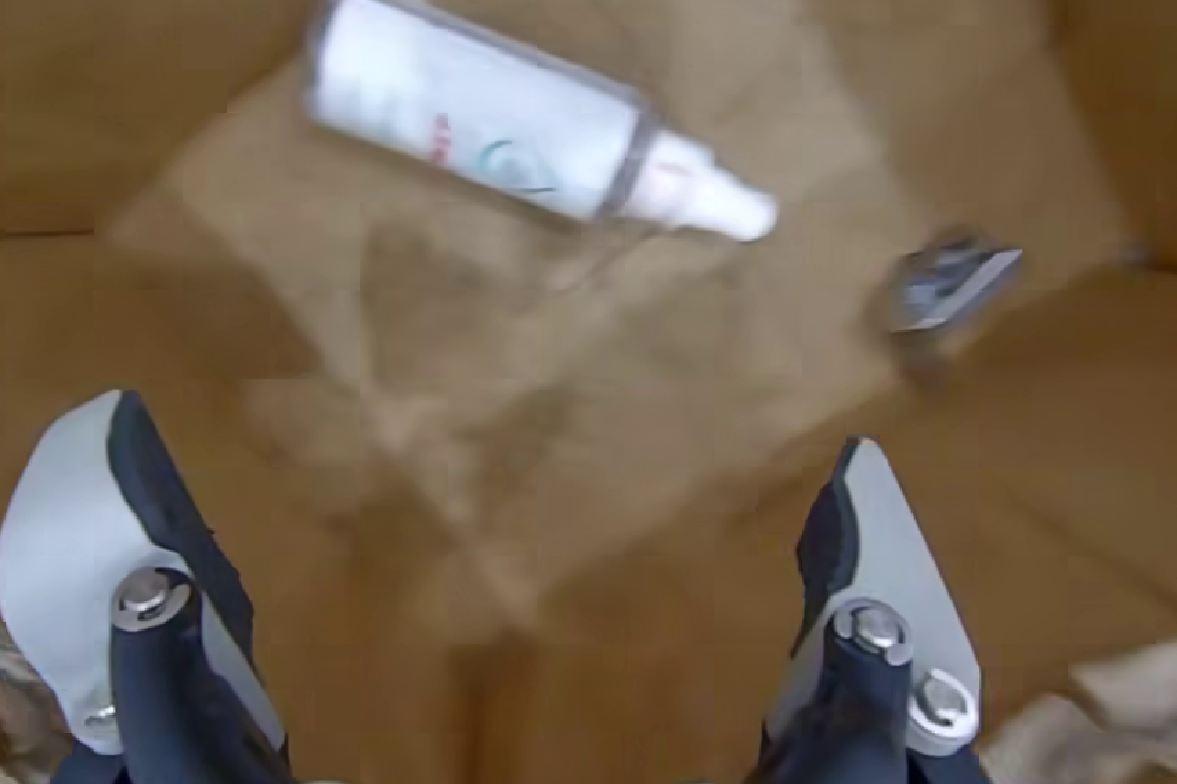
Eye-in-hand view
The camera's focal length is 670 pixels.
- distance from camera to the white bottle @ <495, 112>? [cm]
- ~17.4 centimeters.
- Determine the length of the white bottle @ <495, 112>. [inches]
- ~5.6 inches.
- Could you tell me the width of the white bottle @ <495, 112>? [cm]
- ~3.9 centimeters.
